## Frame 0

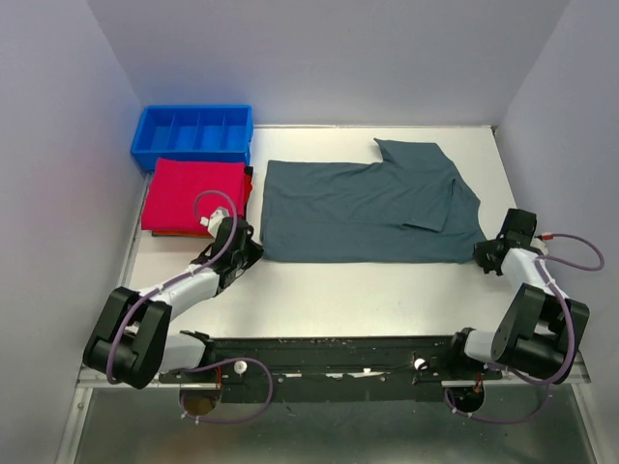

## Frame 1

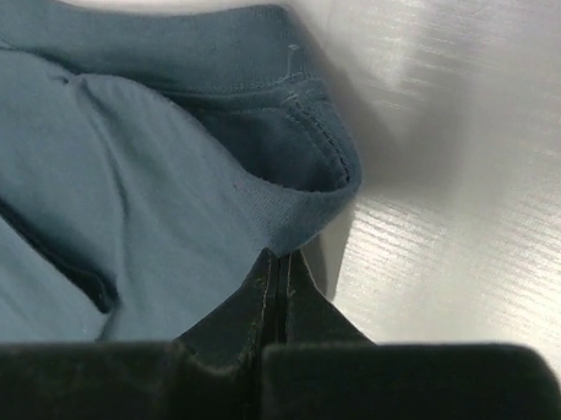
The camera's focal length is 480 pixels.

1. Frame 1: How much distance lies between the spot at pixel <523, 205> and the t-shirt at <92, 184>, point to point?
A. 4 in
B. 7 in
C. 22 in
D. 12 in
B.
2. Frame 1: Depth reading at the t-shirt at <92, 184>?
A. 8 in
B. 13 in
A.
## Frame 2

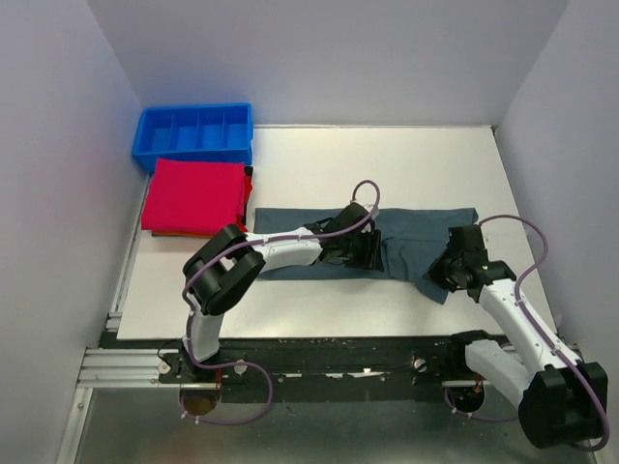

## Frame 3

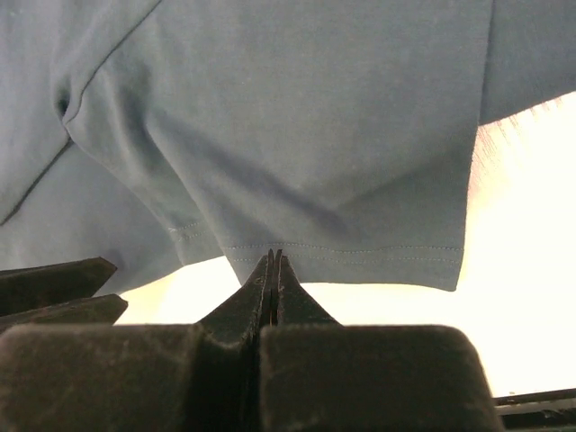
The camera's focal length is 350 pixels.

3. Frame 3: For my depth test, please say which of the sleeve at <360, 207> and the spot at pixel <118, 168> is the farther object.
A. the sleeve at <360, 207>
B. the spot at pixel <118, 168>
B.
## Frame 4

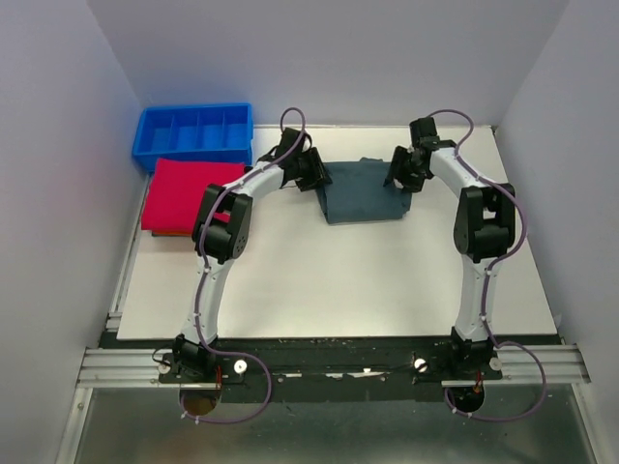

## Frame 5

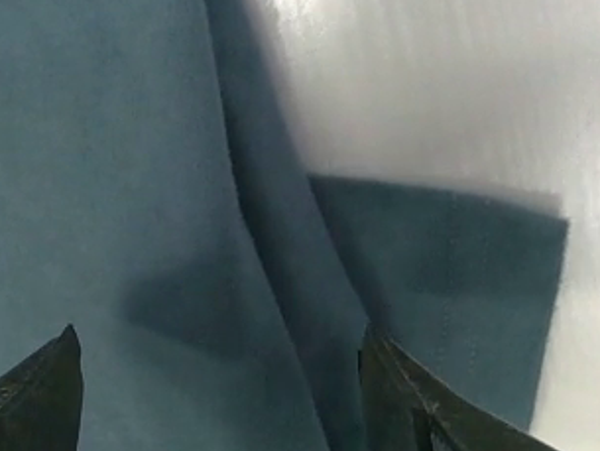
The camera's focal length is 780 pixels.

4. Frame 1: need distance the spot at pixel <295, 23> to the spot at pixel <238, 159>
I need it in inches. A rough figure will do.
2 in.
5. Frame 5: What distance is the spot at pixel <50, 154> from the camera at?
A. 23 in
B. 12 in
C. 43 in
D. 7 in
D.
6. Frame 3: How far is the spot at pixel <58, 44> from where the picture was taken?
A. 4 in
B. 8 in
B.
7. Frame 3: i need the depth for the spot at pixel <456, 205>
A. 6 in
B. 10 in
A.
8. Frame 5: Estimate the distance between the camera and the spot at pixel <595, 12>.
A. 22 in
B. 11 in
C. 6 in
C.
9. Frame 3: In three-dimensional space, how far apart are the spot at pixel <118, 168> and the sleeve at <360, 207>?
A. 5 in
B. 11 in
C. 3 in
A.
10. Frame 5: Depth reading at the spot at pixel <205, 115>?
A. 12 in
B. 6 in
B.
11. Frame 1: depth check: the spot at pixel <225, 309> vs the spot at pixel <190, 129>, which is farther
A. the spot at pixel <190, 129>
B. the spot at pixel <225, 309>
A.
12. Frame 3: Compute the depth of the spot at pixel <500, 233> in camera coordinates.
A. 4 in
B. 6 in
B.
